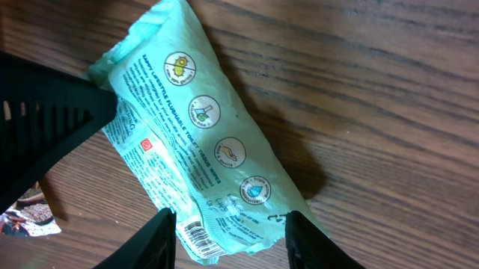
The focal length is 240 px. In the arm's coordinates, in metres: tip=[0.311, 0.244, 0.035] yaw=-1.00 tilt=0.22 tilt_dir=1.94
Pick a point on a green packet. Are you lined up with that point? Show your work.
Green packet: pixel (187, 138)
Going straight down, the gripper lands at: (241, 208)
Offset right in the picture ≈ -0.023 m
Offset up in the picture ≈ 0.029 m
Picture right, in the arm's axes = (cos(yaw), sin(yaw)) = (cos(-1.00), sin(-1.00)) = (0.540, -0.841)
Picture up, in the arm's axes = (-sin(yaw), cos(yaw)) = (0.841, 0.540)
Move = offset right × picture right + offset up × picture up = -0.023 × (0.540, -0.841) + 0.029 × (0.841, 0.540) = (0.012, 0.035) m
New position = tip + move = (0.311, 0.244) + (0.012, 0.035) = (0.323, 0.279) m
Length of the move = √(0.012² + 0.035²) = 0.037 m
Lined up (within 0.02 m)? 0.037 ≥ 0.02, so no
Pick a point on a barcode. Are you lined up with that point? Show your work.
Barcode: pixel (206, 246)
Going straight down, the gripper lands at: (241, 208)
Offset right in the picture ≈ -0.018 m
Offset up in the picture ≈ -0.031 m
Picture right, in the arm's axes = (cos(yaw), sin(yaw)) = (cos(-1.00), sin(-1.00)) = (0.540, -0.841)
Picture up, in the arm's axes = (-sin(yaw), cos(yaw)) = (0.841, 0.540)
Move = offset right × picture right + offset up × picture up = -0.018 × (0.540, -0.841) + (-0.031) × (0.841, 0.540) = (-0.036, -0.002) m
New position = tip + move = (0.311, 0.244) + (-0.036, -0.002) = (0.275, 0.242) m
Length of the move = √((-0.036)² + (-0.002)²) = 0.036 m
Lined up (within 0.02 m)? 0.036 ≥ 0.02, so no
